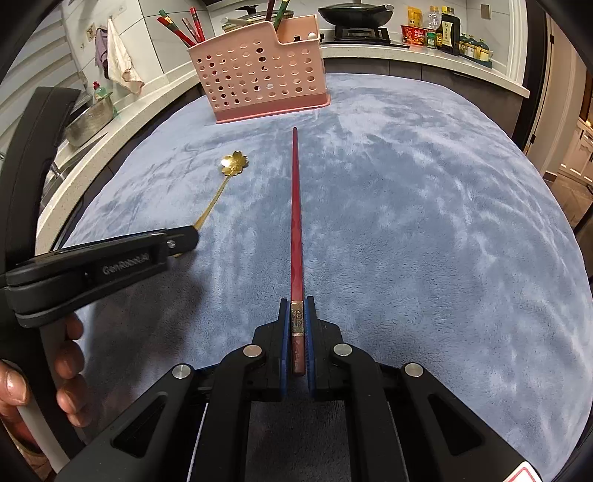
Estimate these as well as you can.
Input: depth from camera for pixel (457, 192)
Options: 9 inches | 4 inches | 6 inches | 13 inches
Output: 6 inches
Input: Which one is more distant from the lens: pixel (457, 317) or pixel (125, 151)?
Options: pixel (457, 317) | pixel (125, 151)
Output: pixel (125, 151)
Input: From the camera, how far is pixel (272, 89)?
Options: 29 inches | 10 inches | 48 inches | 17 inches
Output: 10 inches
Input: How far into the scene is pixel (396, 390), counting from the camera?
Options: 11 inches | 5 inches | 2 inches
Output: 2 inches
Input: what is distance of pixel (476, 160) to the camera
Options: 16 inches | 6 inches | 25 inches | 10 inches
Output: 6 inches
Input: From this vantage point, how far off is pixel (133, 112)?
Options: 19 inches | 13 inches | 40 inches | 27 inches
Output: 19 inches
